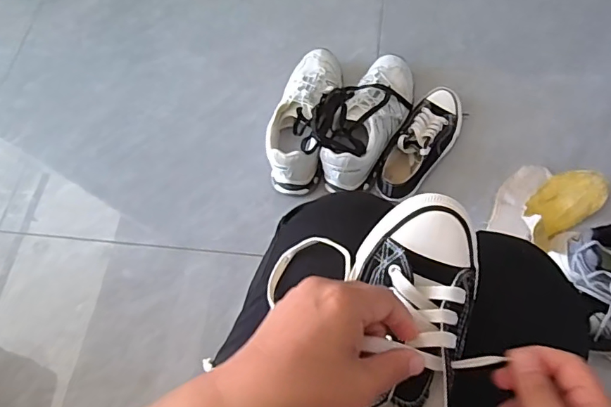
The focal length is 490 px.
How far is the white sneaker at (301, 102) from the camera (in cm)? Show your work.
Opposite edges: (319, 48), (283, 194)
Physical span parallel to the image plane ~ 26.7 cm
Span in pixels = sqrt((319 - 283)**2 + (194 - 48)**2) = 150 px
Depth = focal length * physical span / span in pixels = 490 * 26.7 / 150 = 87.2 cm
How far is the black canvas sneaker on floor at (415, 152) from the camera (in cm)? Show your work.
Opposite edges: (455, 92), (384, 199)
Physical span parallel to the image plane ~ 22.5 cm
Span in pixels = sqrt((455 - 384)**2 + (199 - 92)**2) = 128 px
Depth = focal length * physical span / span in pixels = 490 * 22.5 / 128 = 86.1 cm
